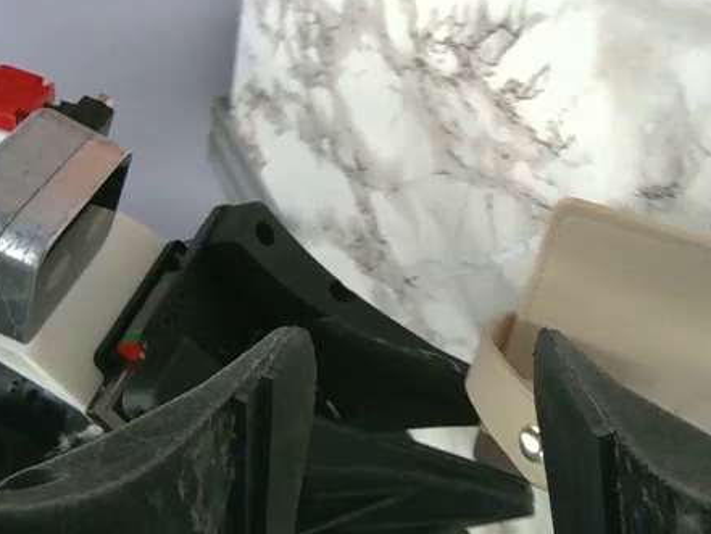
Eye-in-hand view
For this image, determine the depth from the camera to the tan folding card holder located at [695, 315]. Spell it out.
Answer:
nineteen centimetres
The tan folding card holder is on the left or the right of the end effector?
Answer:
right
